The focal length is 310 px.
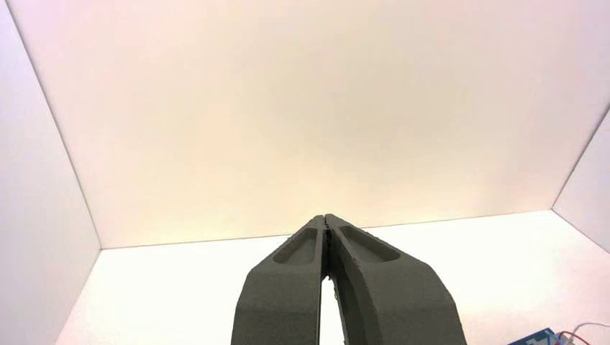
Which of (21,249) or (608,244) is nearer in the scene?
(21,249)

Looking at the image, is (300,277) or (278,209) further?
(278,209)

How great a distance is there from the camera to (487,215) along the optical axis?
79.6 cm

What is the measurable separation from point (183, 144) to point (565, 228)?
36.05 inches

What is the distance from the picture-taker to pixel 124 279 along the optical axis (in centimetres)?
59.3

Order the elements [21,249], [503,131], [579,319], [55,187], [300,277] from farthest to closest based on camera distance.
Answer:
1. [503,131]
2. [579,319]
3. [55,187]
4. [21,249]
5. [300,277]

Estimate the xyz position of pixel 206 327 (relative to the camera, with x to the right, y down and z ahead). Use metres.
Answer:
(-0.163, 0.256, 0.519)

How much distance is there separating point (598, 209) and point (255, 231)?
0.79m

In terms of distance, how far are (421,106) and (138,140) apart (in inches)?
20.64

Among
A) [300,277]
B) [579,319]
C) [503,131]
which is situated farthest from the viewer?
[503,131]

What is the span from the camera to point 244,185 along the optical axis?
0.62m

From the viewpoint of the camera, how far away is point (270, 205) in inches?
26.07

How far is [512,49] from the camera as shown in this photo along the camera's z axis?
0.57m

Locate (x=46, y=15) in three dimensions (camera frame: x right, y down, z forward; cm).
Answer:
(-36.0, -22.4, 43.1)

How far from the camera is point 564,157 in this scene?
2.413ft

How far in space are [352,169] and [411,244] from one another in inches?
8.94

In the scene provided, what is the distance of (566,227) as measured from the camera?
2.534 ft

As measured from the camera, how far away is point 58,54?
1.502 ft

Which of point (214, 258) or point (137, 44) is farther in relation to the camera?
point (214, 258)

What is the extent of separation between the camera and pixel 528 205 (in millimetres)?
804

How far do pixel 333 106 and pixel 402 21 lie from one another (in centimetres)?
17.9

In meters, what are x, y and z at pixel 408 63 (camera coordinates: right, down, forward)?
(0.186, -0.199, 0.552)

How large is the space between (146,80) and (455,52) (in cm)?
53.2
